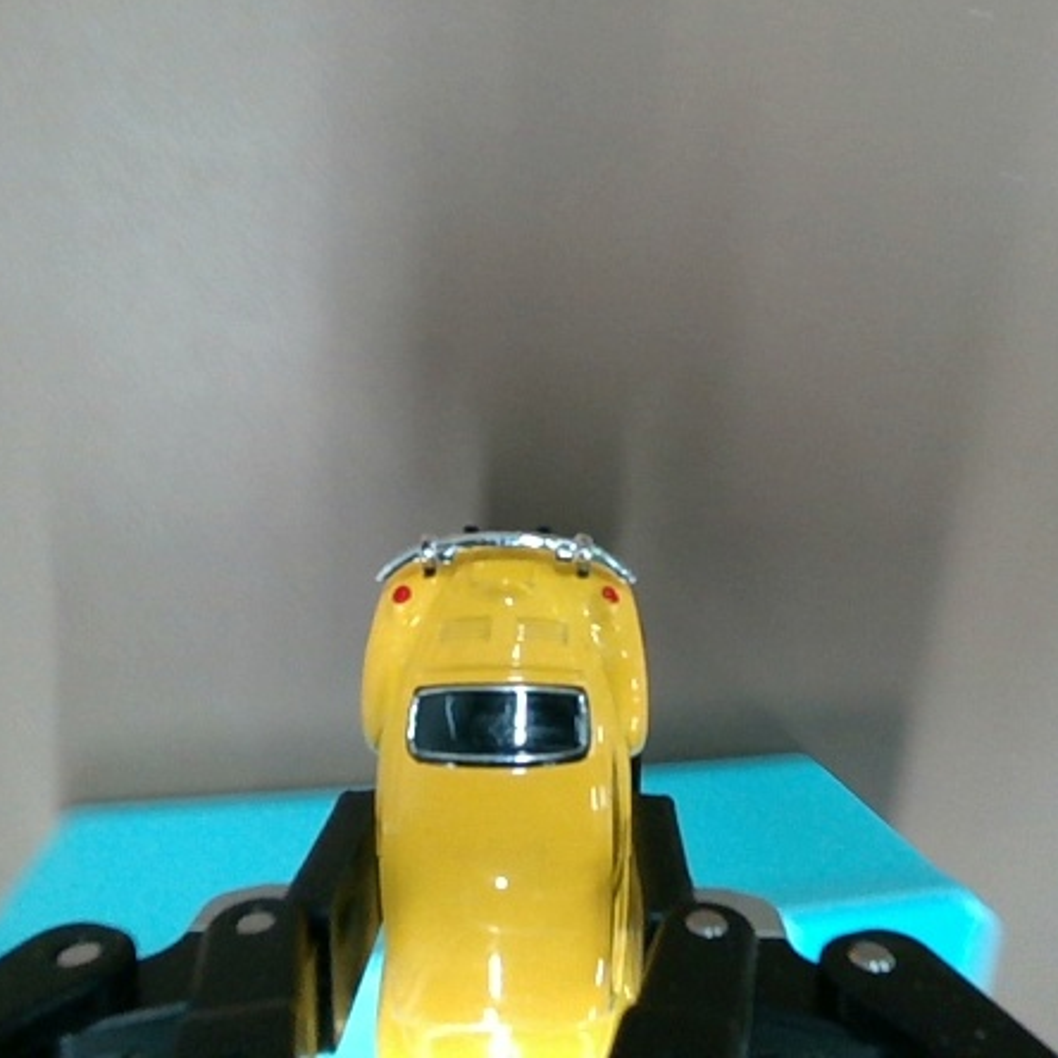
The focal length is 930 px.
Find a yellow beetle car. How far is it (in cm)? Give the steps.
Pixel: (503, 749)
Edge pixels: (377, 794), (632, 794)
Span in pixels = 632 - 377 = 255 px
Actual span ~ 3.8 cm
Distance = focal length * actual span / span in pixels = 930 * 3.8 / 255 = 13.9 cm
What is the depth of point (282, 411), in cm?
30.1
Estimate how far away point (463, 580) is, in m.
0.149
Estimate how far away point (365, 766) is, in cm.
34.2
